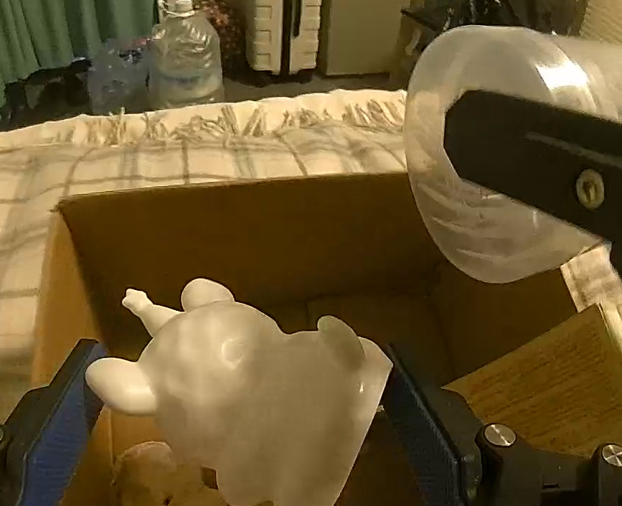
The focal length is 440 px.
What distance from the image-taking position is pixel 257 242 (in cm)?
20.8

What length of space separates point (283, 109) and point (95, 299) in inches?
15.90

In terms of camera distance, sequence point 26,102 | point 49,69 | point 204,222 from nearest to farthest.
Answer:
point 204,222
point 26,102
point 49,69

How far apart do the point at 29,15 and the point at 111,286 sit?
2.069m

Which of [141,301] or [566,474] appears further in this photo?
[141,301]

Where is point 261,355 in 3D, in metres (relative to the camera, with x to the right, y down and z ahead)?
(-0.011, 0.023, 0.095)

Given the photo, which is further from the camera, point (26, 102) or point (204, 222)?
point (26, 102)

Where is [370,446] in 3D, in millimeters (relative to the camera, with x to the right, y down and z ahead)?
(33, 98, 208)

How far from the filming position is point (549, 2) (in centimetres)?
103.5

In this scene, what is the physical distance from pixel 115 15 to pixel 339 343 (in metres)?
2.132

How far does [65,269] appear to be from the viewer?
0.158 m

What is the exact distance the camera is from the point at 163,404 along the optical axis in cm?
9.2

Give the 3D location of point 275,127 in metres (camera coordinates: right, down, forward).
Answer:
(-0.039, -0.146, 0.502)

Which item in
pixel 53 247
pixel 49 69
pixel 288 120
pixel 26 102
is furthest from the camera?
pixel 49 69

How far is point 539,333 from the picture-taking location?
194 mm

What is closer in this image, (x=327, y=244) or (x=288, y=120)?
(x=327, y=244)

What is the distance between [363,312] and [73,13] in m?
2.078

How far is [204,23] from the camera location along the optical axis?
4.493ft

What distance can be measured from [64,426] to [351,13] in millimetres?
1914

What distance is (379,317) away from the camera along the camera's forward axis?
275 mm

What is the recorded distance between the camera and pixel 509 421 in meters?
0.157

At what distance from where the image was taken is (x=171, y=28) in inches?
50.95

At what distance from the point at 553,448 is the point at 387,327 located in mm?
142
